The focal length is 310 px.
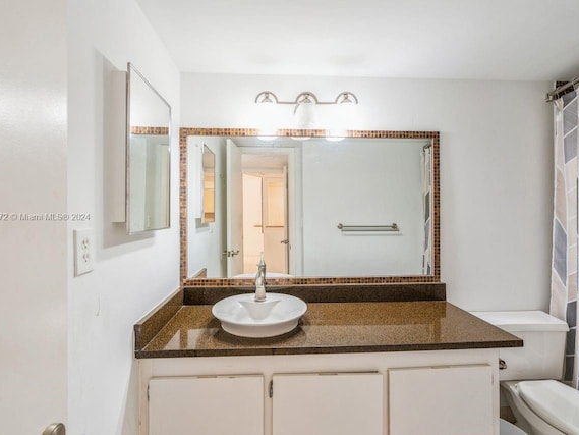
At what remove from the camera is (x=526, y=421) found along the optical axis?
160 centimetres

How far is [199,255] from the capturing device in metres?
1.79

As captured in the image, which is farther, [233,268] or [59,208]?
[233,268]

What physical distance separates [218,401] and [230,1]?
1.52m

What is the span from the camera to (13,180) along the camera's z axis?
1.66ft

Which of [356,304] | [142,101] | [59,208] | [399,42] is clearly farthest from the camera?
[356,304]

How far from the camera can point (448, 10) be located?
1267mm

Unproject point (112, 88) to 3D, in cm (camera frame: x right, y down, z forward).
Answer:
(-58, -42, 102)

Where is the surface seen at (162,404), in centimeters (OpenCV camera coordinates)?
(-48, 70, 117)

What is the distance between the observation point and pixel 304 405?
1180mm

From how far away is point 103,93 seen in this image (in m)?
0.98

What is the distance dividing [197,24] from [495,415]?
2.03 metres

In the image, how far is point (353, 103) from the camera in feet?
5.84

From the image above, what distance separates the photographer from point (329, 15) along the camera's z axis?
1291 millimetres

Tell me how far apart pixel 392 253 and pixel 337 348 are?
2.79 feet

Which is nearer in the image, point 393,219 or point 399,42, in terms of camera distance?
point 399,42

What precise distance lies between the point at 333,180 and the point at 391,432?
4.03 feet

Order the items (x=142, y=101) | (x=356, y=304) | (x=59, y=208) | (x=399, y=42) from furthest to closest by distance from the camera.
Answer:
1. (x=356, y=304)
2. (x=399, y=42)
3. (x=142, y=101)
4. (x=59, y=208)

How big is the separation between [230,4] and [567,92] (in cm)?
198

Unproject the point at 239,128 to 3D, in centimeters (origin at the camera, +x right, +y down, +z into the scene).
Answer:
(-29, -51, 181)

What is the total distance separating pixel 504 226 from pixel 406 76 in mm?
1080

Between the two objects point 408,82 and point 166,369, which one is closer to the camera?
point 166,369

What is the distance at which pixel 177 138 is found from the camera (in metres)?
1.76
